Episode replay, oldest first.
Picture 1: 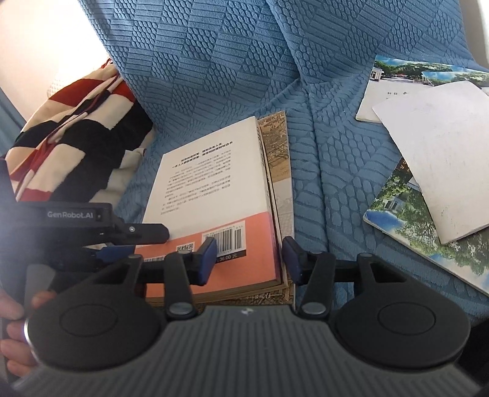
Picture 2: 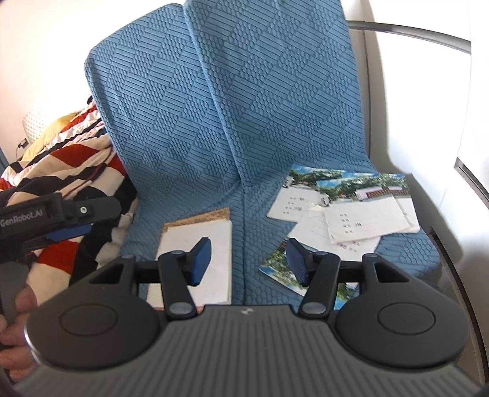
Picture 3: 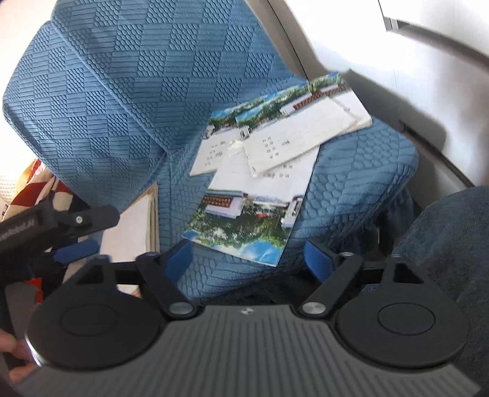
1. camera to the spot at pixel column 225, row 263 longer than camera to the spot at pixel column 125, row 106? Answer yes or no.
no
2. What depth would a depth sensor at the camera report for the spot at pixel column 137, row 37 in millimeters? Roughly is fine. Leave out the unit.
353
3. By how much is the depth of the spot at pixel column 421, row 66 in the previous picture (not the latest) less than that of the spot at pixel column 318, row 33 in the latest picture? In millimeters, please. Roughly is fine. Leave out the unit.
76
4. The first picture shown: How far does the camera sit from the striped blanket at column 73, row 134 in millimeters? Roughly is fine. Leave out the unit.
368
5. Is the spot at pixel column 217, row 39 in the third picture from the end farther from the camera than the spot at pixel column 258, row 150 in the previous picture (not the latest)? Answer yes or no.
no
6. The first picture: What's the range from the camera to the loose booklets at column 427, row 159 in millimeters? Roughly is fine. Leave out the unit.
162
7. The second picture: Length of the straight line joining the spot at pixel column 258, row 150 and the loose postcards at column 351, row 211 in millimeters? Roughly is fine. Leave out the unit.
274
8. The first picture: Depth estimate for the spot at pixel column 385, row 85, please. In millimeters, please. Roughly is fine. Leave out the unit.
259
